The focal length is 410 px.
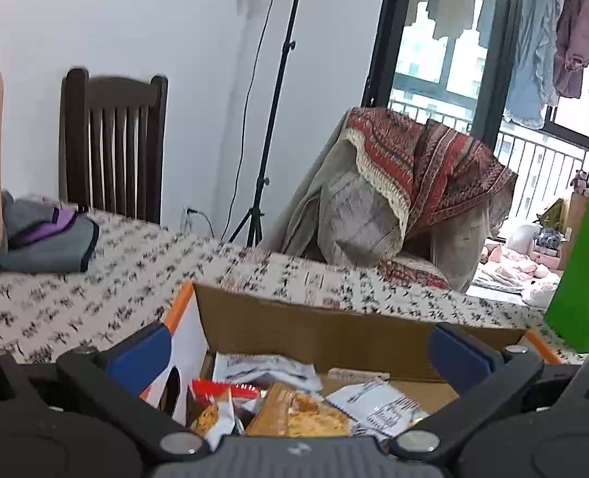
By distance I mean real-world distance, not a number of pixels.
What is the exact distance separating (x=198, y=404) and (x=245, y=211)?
154.2cm

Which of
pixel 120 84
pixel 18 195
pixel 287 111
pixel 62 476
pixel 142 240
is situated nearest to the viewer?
pixel 62 476

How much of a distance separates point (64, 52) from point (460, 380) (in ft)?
2.596

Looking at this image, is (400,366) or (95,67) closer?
(400,366)

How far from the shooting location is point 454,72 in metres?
2.400

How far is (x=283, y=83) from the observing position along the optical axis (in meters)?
1.559

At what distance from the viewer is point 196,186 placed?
159.7 centimetres

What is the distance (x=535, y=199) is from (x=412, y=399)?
12.238ft

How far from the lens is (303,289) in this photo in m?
0.514

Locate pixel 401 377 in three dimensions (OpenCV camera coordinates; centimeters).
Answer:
(10.1, 13.2, 36.0)

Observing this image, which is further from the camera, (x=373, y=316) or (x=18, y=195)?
(x=18, y=195)

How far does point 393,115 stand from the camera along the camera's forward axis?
3.700 ft

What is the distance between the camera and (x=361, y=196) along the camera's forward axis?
103.5 centimetres

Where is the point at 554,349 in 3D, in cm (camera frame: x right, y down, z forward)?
(35.6, 15.5, 45.9)

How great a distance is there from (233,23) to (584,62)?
7.297ft

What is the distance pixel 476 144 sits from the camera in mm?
1052

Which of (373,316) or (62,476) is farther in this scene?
(373,316)

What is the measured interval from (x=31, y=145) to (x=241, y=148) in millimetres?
1152

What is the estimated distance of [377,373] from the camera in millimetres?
357

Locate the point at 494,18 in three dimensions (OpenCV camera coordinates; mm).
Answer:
(997, -1097, 1622)

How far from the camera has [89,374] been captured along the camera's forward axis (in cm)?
8.1

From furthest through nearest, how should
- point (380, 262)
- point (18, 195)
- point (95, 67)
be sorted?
point (380, 262)
point (95, 67)
point (18, 195)

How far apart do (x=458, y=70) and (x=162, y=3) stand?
212.9 cm
